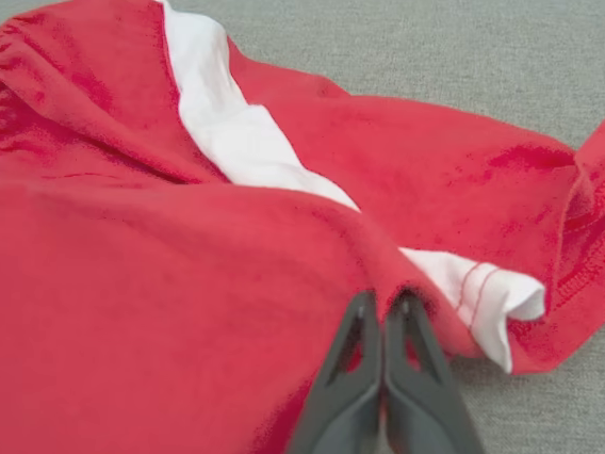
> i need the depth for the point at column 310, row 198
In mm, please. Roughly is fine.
158
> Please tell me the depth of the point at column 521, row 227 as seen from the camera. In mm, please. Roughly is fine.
160
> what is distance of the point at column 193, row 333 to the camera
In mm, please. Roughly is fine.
149
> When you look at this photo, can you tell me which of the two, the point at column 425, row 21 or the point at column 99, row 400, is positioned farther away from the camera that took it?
point at column 425, row 21
